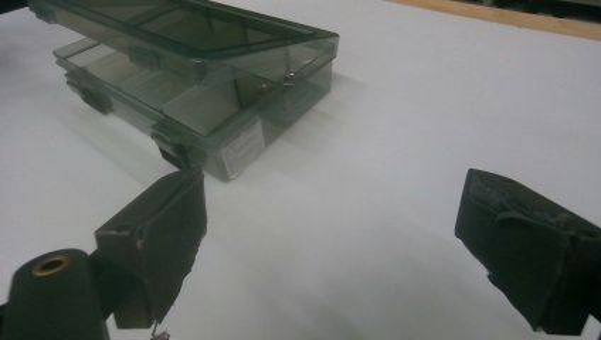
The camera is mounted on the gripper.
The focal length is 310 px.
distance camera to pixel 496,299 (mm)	144
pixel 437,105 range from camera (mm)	241
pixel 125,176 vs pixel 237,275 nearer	pixel 237,275
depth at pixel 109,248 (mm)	61
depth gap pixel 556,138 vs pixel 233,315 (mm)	63
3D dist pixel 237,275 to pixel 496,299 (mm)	126
